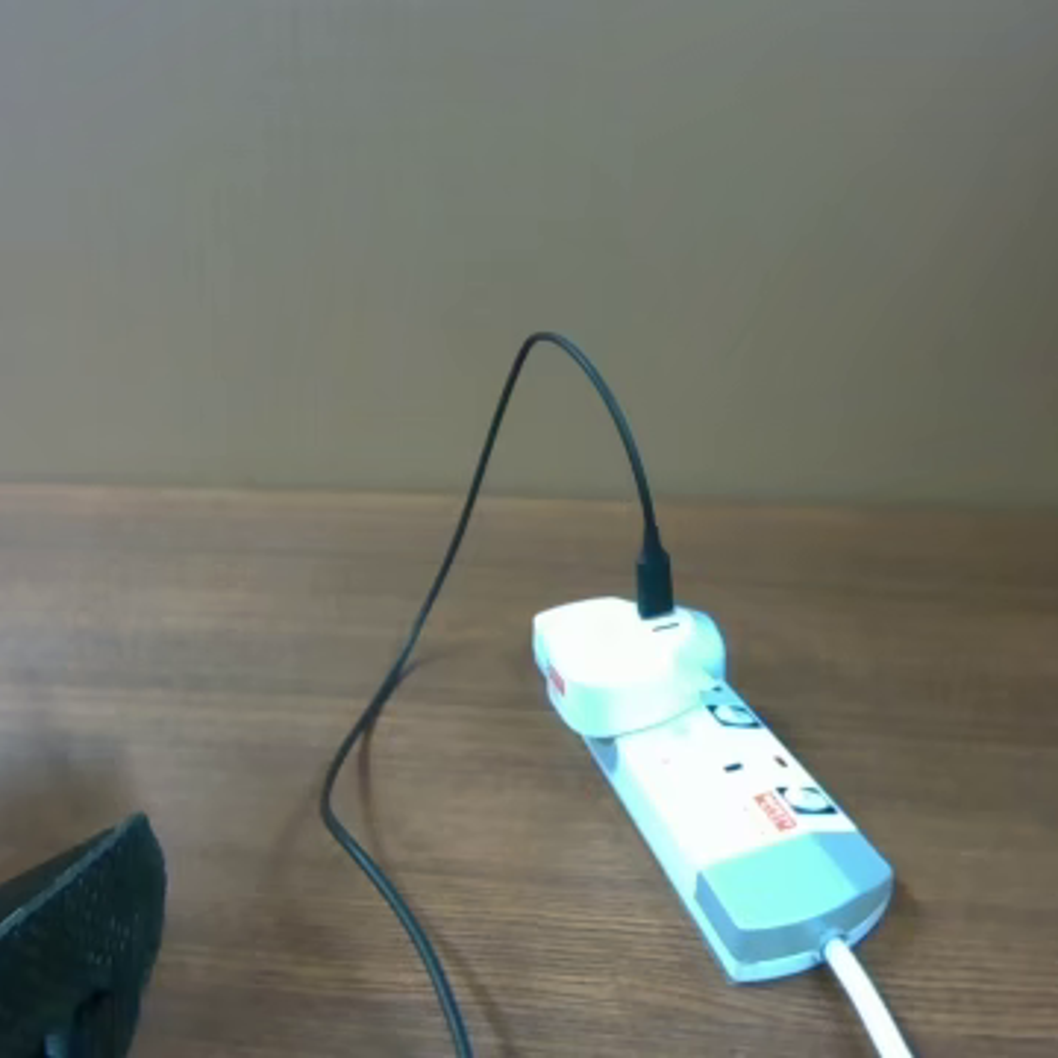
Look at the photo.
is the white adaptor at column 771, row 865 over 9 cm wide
No.
